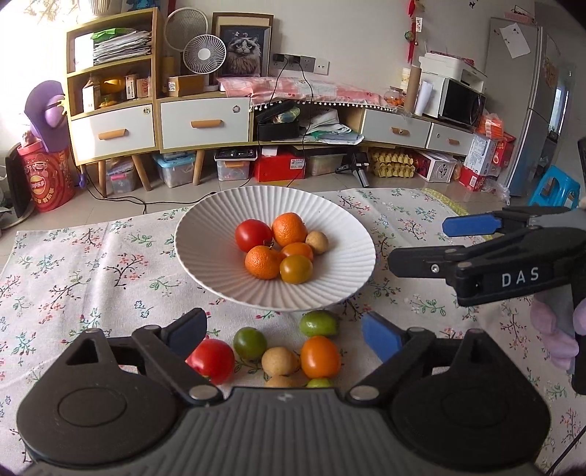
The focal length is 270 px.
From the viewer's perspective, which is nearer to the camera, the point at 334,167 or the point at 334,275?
the point at 334,275

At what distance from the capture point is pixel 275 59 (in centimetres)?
108.4

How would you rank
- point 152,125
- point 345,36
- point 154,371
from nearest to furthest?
point 154,371 → point 152,125 → point 345,36

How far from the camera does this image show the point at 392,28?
108.9 cm

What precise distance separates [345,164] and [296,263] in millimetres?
1194

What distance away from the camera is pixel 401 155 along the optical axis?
1.407 metres

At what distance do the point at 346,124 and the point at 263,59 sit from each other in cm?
52.6

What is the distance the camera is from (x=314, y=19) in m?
1.002

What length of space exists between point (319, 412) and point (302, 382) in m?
0.160

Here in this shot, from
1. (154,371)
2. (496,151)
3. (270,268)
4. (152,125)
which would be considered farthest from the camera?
(496,151)

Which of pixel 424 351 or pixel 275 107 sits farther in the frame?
pixel 275 107

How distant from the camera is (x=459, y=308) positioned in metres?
0.260

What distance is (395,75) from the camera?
4.191 ft

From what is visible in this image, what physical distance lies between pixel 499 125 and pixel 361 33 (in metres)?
1.051

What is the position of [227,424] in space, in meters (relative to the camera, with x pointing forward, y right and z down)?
(0.046, -0.011, 0.035)

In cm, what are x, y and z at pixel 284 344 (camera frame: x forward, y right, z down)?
(22.5, 0.0, 8.0)

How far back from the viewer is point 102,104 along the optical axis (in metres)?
0.789

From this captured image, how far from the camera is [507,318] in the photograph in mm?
247

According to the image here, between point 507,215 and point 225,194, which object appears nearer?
point 507,215

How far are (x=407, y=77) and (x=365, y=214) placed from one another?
137.6 centimetres

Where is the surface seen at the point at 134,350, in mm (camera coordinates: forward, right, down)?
(81, -52, 35)

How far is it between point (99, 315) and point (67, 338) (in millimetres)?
45

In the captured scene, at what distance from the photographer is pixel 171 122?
914 millimetres
